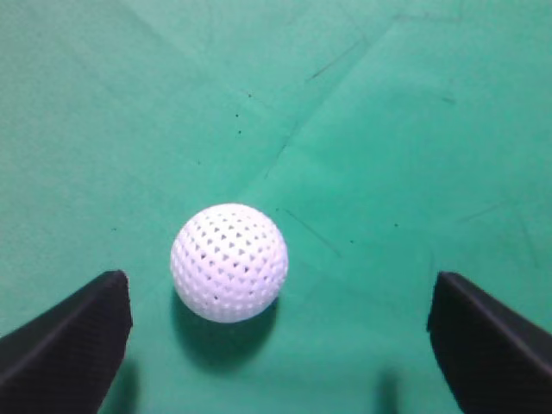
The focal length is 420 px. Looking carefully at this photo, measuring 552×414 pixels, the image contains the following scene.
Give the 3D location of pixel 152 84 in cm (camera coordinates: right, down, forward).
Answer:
(-5.1, -4.4, 17.6)

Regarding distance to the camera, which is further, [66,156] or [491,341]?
[66,156]

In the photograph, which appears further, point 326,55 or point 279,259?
point 326,55

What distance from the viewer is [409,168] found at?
0.183 metres

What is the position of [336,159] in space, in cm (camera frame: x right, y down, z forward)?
(2.6, -1.4, 18.0)

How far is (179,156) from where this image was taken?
0.174m

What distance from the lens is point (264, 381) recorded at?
0.552ft

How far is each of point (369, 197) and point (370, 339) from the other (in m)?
0.058

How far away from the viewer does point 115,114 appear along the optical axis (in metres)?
0.174

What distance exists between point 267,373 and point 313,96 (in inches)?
4.54

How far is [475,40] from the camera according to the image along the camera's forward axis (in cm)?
19.3

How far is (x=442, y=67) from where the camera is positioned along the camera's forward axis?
7.47 inches

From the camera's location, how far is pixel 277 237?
13.5cm

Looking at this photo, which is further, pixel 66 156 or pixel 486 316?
pixel 66 156

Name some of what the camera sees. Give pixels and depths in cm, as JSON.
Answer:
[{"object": "ball", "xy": [228, 261], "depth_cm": 12.3}, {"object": "table", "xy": [388, 130], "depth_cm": 18.4}]

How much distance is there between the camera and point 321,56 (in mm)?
185

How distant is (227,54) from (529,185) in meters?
0.143

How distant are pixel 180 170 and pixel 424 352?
125 mm
